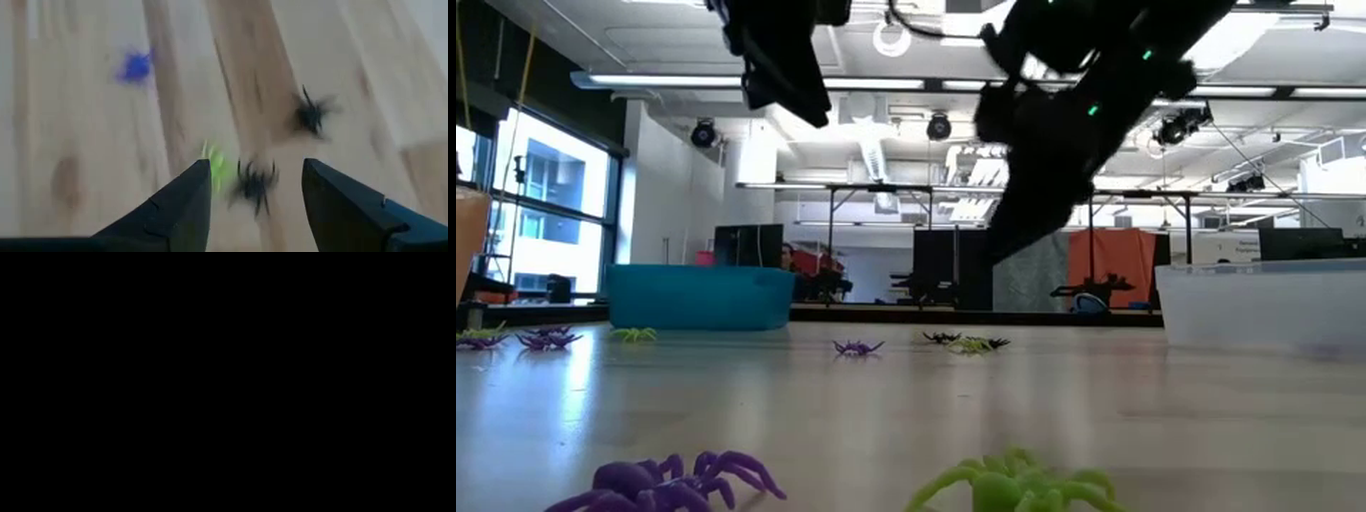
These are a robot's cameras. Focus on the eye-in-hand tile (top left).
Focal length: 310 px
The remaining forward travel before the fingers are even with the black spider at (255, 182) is 60 millimeters.
